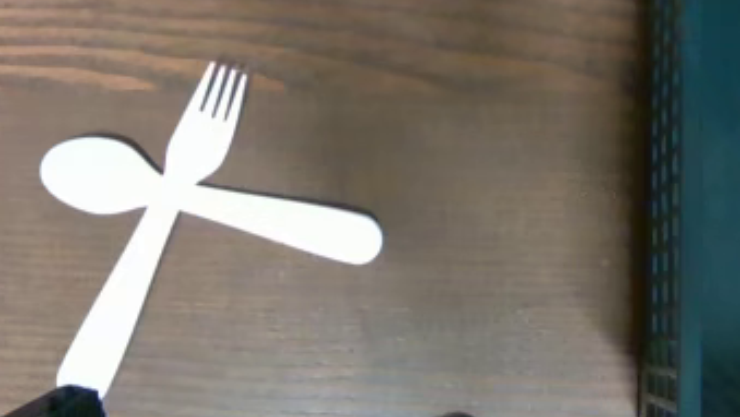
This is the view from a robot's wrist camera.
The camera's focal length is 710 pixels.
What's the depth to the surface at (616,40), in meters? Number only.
0.337

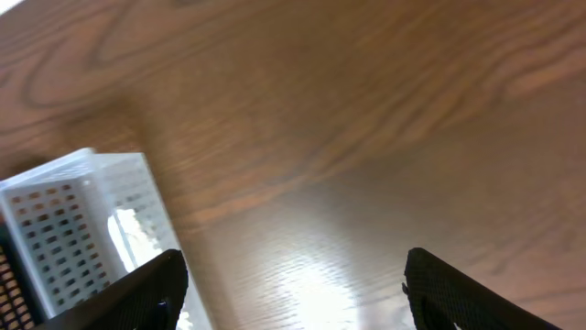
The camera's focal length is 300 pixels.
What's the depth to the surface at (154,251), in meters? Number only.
0.333

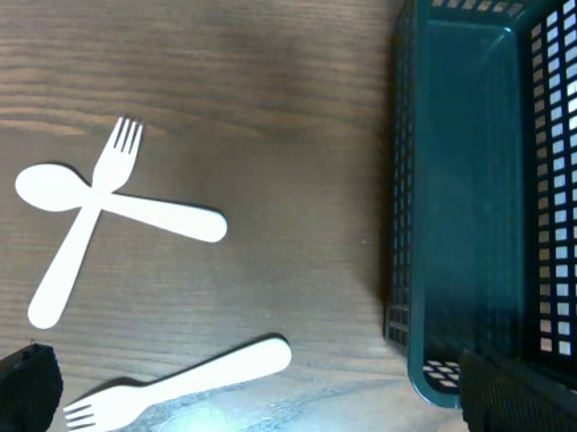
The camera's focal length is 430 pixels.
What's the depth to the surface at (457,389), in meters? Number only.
0.236

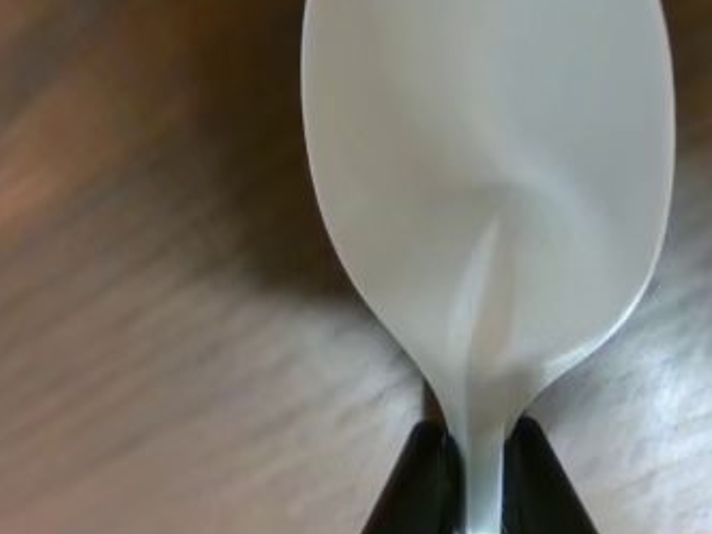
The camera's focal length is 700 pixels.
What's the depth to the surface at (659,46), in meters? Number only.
0.074

